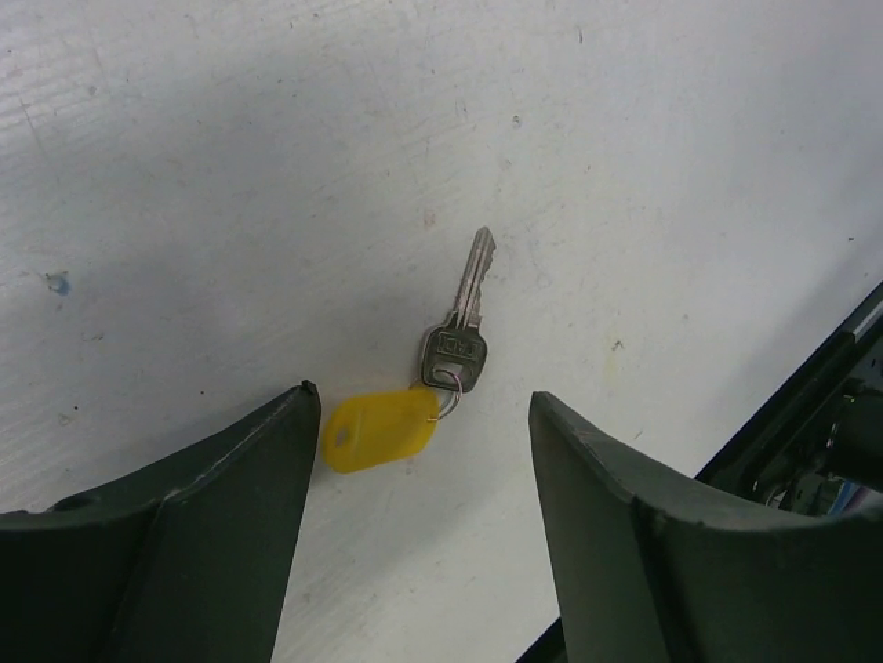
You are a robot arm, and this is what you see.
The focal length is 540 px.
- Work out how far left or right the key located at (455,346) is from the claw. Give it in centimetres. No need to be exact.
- right 1 cm
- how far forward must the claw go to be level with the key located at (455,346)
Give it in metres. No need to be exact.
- 0.03 m
